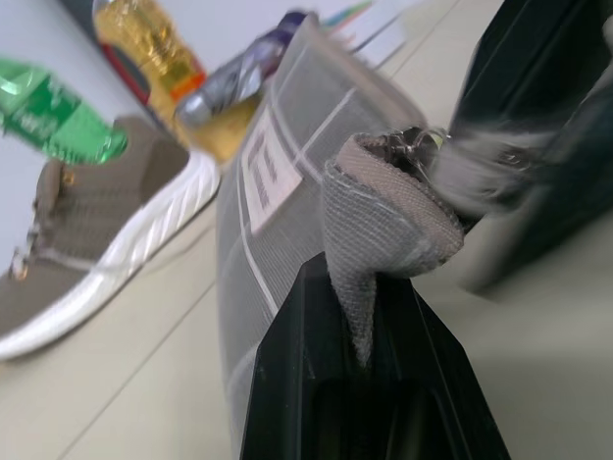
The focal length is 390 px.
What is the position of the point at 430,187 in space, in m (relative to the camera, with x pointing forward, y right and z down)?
(0.063, 0.020, -0.007)

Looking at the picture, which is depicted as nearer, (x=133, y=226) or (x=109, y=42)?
(x=133, y=226)

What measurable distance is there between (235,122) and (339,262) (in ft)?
1.498

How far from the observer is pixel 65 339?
33.0cm

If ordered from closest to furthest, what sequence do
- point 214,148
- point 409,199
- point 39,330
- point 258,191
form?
point 409,199
point 258,191
point 39,330
point 214,148

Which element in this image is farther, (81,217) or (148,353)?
(81,217)

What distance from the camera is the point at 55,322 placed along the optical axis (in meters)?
0.319

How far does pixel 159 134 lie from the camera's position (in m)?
0.385

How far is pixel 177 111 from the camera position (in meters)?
0.430

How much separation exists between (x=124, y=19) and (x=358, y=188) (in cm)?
56.7

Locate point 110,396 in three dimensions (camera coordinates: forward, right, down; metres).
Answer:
(0.226, -0.115, 0.098)

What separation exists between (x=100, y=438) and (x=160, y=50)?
18.92 inches

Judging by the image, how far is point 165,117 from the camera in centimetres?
55.7

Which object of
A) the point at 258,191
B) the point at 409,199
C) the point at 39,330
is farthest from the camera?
the point at 39,330

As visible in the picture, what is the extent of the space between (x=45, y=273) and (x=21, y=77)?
16.3 cm

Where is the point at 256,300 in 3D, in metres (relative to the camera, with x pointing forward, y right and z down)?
(0.124, -0.016, 0.023)

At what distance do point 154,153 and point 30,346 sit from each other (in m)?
0.196

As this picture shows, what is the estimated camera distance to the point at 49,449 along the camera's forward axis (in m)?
0.217

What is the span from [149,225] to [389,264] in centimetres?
33.8

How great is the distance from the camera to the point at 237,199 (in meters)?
0.161

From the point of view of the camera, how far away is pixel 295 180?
0.412ft

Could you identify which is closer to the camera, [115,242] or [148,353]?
[148,353]

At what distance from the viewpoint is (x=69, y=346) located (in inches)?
12.44
